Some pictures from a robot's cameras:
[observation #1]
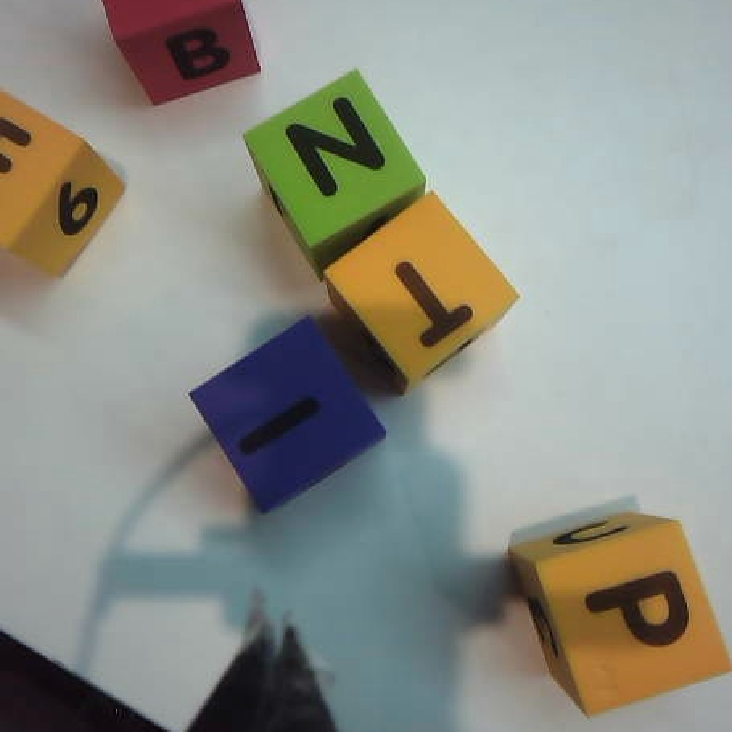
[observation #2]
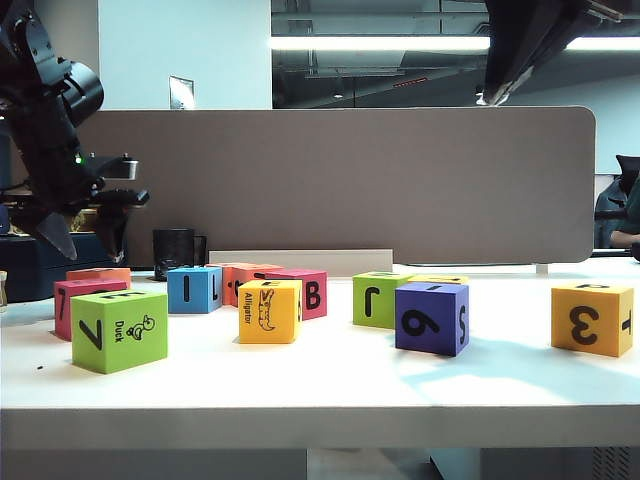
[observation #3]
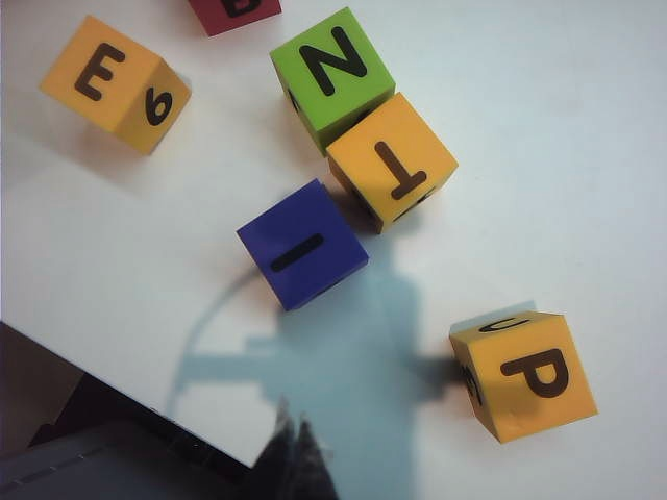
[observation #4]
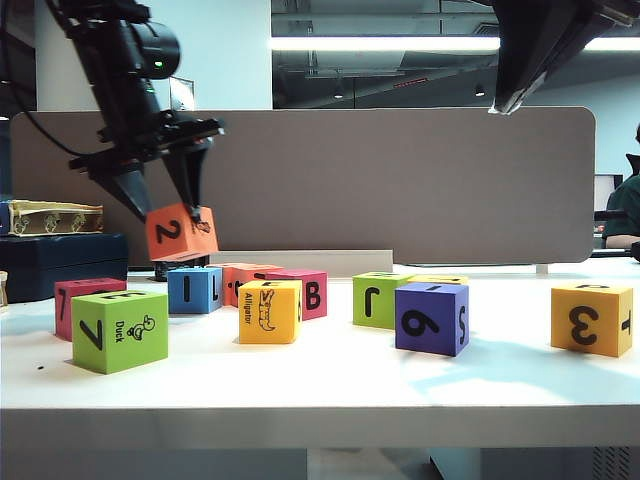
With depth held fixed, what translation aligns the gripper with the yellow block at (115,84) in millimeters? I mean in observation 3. left 116mm, up 23mm
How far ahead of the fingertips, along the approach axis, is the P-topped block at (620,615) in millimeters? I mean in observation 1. about 101mm
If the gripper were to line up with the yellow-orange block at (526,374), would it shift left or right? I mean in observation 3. right
